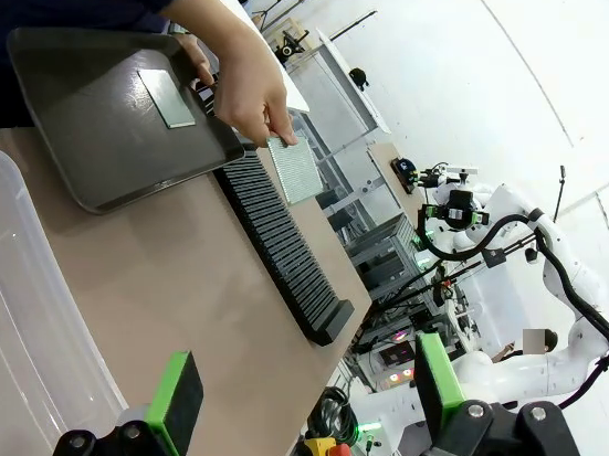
Prompt: Which is closer: the surface at column 150, row 77, the surface at column 356, row 392? Reply in plain English.
Response: the surface at column 150, row 77

Prompt: Determine whether the surface at column 402, row 27 is positioned farther from the camera than the surface at column 585, row 439. Write 1 for yes and 0 for no.
Response: 1

Prompt: Camera-to-surface at column 473, row 3 range? Round it. Reply in plain English.
Response: Around 11 feet.

Prompt: how far away is the surface at column 536, row 53 from the camera in this shot
Round it. Reply in plain English.
Response: Roughly 11 feet from the viewpoint.

Prompt: Tell me the distance between the surface at column 402, row 27 and the surface at column 356, row 392. Round it. Reply in plain English.
Response: Around 13 feet, point to point.

Prompt: Tell me the distance from the viewpoint to the surface at column 486, row 117. Round it. Reply in plain English.
Response: 12 feet.

